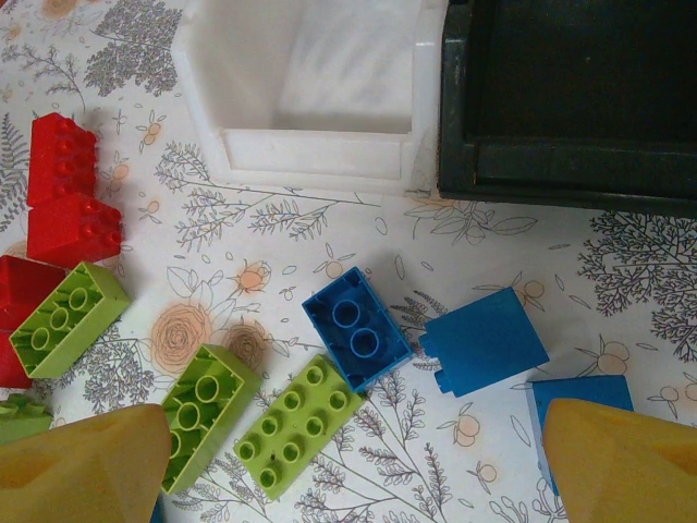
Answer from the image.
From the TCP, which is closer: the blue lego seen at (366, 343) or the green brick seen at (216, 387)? The blue lego.
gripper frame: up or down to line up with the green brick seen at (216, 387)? Down.
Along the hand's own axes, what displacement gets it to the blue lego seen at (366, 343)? Right: 0.6 centimetres, down: 4.5 centimetres, forward: 9.2 centimetres.
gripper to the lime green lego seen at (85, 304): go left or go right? Left.
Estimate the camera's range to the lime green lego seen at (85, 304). 24.0 centimetres.
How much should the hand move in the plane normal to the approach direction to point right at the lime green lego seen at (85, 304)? Left: 15.2 centimetres, down: 5.2 centimetres.
